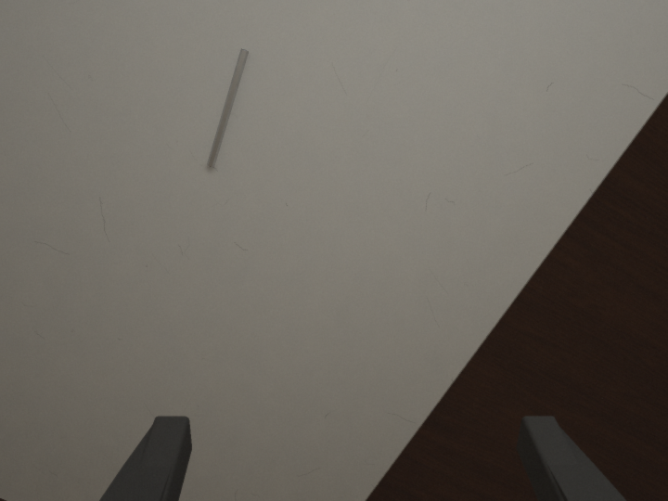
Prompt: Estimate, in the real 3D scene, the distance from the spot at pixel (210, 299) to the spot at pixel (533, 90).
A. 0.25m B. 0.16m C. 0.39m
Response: A

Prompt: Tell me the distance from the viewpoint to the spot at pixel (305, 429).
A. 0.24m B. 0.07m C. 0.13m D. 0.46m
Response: D

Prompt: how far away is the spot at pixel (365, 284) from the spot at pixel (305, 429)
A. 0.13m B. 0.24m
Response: A

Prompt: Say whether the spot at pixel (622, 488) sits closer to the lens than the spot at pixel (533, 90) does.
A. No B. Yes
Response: A

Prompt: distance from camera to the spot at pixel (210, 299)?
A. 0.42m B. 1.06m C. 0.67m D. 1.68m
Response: A

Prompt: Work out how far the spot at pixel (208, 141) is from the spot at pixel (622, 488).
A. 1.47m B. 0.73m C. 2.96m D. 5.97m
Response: A

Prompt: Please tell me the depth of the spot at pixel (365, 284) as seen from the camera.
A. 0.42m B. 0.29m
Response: A

